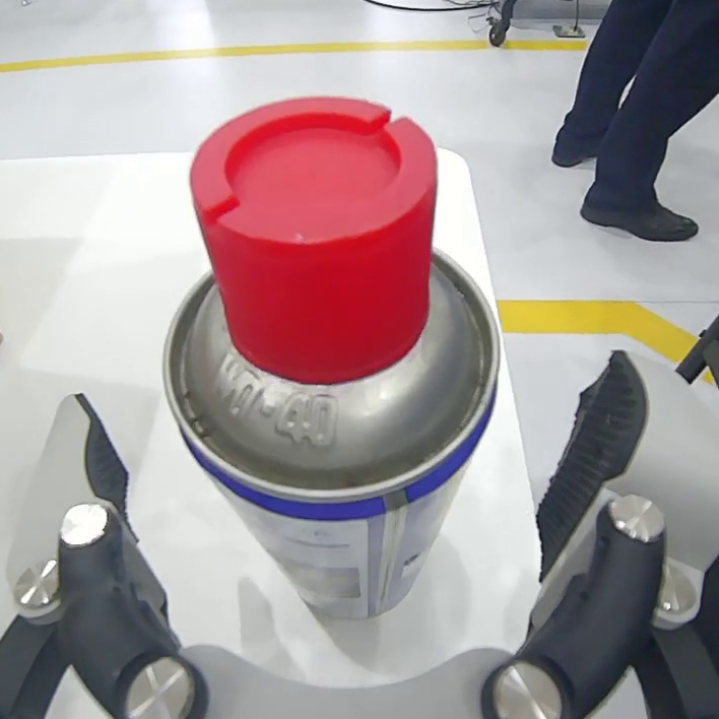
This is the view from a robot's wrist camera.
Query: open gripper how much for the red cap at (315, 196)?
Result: 2.8 cm
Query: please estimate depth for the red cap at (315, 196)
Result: 5.7 cm
